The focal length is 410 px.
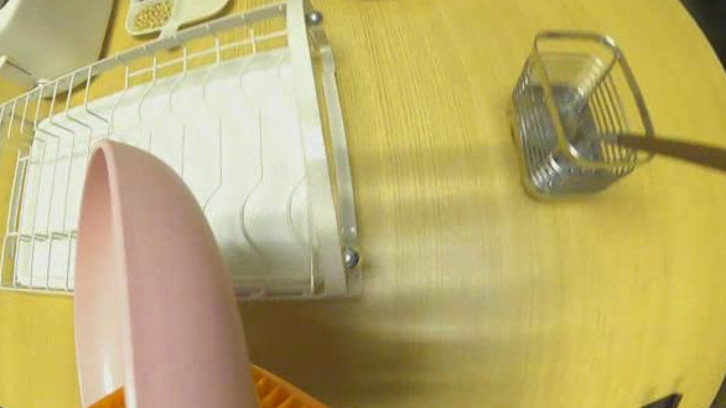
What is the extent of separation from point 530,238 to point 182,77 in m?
0.365

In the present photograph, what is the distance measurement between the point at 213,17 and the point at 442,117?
0.285m

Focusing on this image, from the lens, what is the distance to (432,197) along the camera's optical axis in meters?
0.318

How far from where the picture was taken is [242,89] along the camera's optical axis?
0.357 metres

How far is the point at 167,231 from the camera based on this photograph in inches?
3.40

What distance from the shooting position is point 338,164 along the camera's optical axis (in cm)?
31.7

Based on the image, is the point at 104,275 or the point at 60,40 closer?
the point at 104,275

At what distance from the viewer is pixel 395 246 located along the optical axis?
31.3 centimetres

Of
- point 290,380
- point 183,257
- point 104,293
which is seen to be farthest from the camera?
point 290,380

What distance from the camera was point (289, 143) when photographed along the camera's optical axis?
13.34 inches

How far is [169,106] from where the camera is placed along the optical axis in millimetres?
365

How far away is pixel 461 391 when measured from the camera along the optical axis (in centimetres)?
27.4

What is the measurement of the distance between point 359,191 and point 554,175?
156 millimetres

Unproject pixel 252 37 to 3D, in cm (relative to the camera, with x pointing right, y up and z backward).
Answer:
(-9.5, 18.7, -35.8)

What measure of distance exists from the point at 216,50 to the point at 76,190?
0.234 meters

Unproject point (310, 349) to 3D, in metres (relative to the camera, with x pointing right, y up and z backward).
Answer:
(-0.034, -0.129, -0.300)

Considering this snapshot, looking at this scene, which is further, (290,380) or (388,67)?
(388,67)
